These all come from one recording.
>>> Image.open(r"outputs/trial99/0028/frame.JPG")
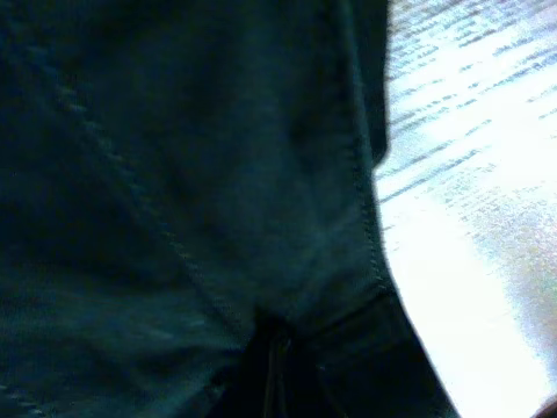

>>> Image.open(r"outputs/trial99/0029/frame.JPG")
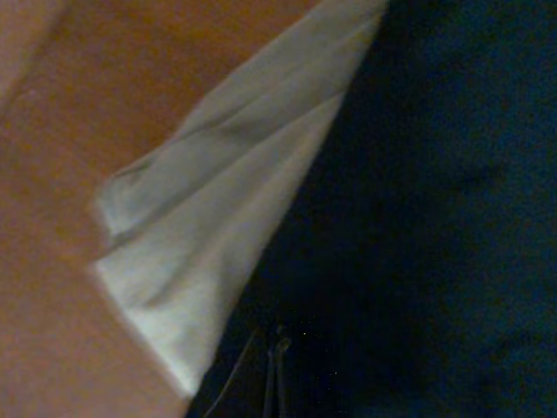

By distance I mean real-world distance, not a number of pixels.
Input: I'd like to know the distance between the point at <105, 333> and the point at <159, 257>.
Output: about 2.1 inches
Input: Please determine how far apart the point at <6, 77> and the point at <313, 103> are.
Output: about 7.6 inches
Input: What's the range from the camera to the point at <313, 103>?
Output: about 6.8 inches
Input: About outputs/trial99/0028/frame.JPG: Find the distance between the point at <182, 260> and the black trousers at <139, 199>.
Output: about 0.8 inches
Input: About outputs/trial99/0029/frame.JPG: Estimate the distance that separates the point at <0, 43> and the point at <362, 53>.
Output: about 8.2 inches
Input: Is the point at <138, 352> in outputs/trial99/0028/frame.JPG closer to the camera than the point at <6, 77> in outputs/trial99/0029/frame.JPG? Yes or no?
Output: yes
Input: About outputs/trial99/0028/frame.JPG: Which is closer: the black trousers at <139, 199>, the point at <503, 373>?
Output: the black trousers at <139, 199>
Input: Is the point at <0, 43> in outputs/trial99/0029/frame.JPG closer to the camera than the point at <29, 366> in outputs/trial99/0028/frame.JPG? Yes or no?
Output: no
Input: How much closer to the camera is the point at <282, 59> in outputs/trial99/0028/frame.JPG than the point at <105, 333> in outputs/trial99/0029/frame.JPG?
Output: 4.1 inches
